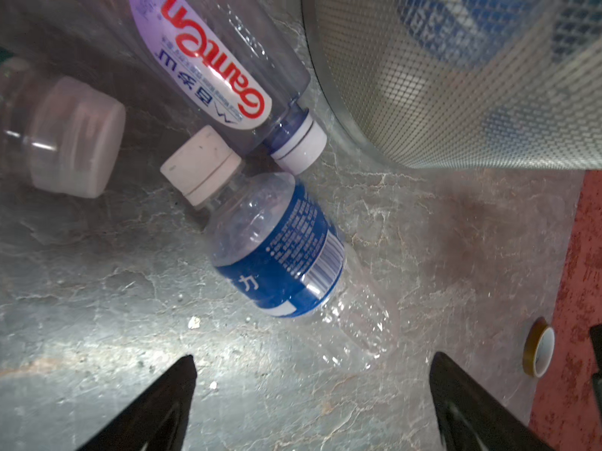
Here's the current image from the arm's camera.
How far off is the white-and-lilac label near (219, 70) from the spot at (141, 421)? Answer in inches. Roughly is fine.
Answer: 4 inches.
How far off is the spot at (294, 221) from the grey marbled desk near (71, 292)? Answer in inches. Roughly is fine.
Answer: 5 inches.
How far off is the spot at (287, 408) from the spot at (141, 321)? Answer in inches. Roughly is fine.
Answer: 5 inches.
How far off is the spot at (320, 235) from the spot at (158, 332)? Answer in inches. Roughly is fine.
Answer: 4 inches.
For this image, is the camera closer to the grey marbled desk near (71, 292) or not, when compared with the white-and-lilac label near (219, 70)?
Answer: Nope.
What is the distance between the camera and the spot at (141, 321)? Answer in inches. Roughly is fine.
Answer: 6 inches.
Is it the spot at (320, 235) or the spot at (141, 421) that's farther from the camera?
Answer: The spot at (320, 235).
